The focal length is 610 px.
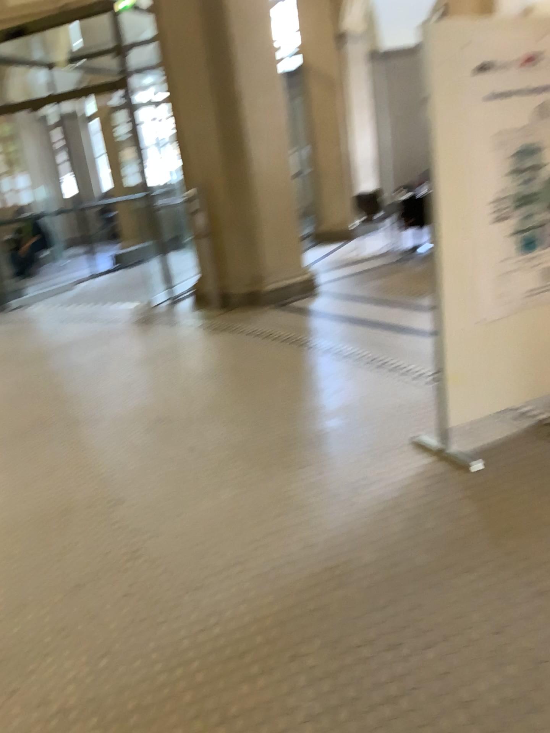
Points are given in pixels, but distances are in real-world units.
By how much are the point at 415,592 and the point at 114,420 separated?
2.52 m

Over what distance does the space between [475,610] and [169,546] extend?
1260 mm

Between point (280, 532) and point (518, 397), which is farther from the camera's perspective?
point (518, 397)

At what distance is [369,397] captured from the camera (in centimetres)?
385

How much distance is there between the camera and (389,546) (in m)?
2.39

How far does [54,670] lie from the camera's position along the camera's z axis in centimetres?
203

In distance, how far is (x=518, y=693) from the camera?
1.72 m

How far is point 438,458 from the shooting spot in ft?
9.89

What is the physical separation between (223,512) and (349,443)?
0.85 metres

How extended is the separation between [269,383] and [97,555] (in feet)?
6.56

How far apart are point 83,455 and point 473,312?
2341 mm

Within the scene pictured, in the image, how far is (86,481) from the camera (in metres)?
3.29

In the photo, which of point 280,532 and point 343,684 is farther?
point 280,532

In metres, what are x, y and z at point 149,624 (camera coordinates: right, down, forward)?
(-0.45, 0.93, 2.17)

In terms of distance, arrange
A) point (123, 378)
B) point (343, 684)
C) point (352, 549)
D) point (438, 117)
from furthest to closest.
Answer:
point (123, 378)
point (438, 117)
point (352, 549)
point (343, 684)

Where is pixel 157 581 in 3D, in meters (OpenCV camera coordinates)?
(-0.47, 0.85, 2.39)

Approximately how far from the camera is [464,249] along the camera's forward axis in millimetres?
2781

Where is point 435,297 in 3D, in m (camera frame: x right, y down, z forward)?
(0.74, -0.31, 2.83)

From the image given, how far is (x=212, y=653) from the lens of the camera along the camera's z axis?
2006 millimetres

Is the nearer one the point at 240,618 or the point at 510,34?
the point at 240,618

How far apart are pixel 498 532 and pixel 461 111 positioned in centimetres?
176

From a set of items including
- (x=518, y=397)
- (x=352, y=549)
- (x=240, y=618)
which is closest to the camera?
(x=240, y=618)

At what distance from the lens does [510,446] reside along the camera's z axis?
303 centimetres
